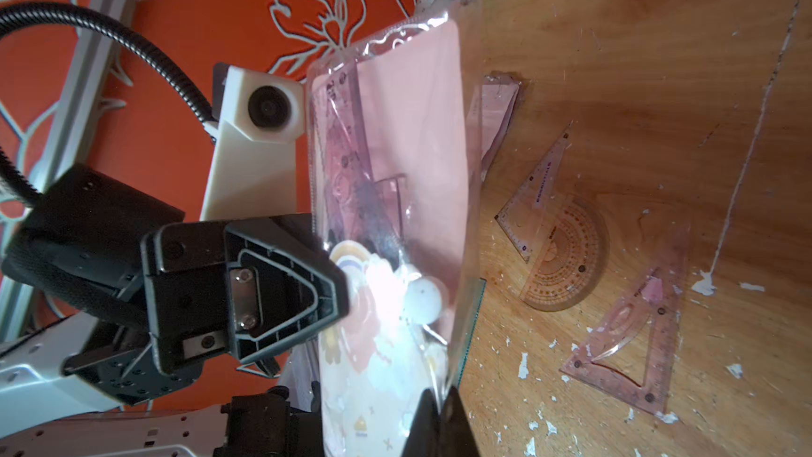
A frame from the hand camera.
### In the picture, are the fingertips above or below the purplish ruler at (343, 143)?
below

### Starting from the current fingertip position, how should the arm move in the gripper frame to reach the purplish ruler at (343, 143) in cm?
left by 4, up by 6 and forward by 6

